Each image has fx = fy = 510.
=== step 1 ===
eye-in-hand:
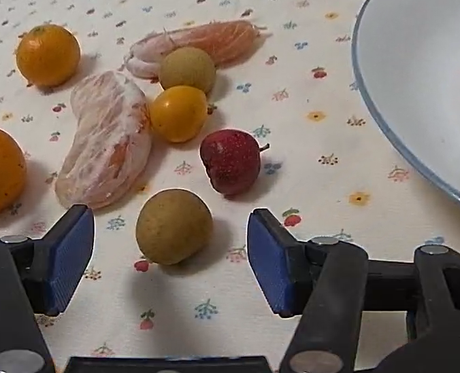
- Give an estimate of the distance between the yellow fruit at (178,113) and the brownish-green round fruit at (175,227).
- 6.4 cm
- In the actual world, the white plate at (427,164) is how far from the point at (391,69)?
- 6.2 cm
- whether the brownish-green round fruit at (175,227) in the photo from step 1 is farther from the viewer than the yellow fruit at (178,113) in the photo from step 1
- No
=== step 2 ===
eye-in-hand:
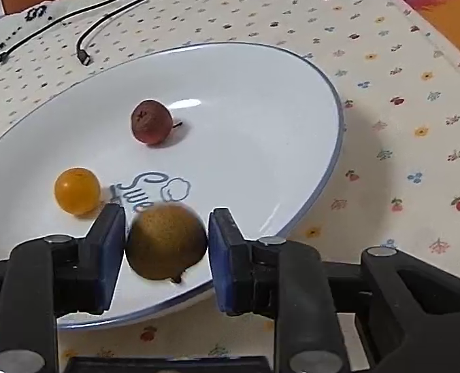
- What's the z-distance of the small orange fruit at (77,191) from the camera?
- 25.2 cm
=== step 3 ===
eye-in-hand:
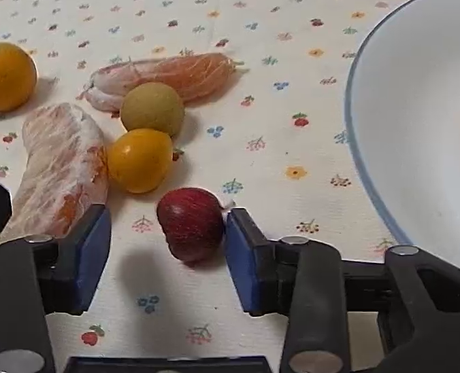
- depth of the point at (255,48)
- 26.2 cm
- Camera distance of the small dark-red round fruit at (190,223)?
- 16.0 cm
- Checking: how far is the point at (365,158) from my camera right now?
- 14.5 cm
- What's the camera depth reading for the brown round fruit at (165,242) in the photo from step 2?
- 12.7 cm
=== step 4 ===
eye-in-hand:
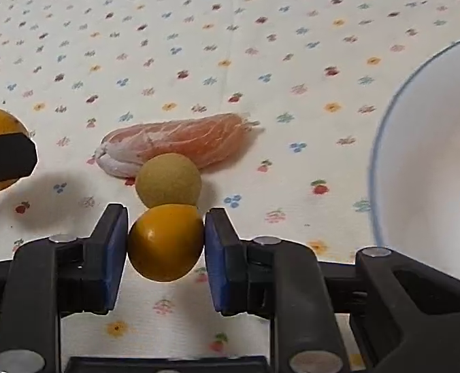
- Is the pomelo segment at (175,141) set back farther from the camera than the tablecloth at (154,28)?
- No
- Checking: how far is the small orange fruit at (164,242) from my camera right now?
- 12.8 cm
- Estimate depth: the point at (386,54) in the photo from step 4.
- 27.4 cm
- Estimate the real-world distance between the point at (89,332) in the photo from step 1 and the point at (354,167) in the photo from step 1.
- 11.5 cm
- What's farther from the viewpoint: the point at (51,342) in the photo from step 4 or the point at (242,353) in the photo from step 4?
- The point at (242,353) in the photo from step 4
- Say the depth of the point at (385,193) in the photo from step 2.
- 22.2 cm
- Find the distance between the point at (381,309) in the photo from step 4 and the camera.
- 7.9 cm
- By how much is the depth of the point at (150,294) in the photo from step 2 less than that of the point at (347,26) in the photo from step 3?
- 5.7 cm
